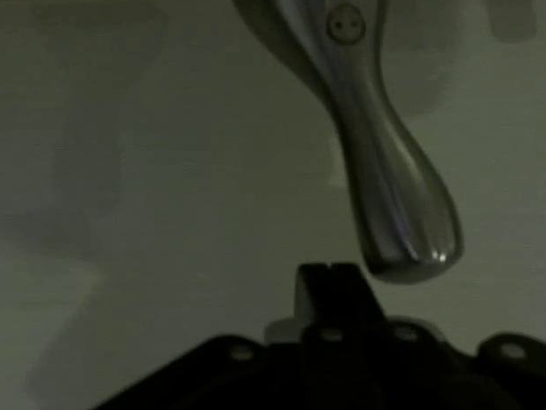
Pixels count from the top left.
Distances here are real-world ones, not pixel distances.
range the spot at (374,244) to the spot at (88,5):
19 cm
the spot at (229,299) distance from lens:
28 cm
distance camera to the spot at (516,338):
13 cm
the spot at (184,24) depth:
30 cm
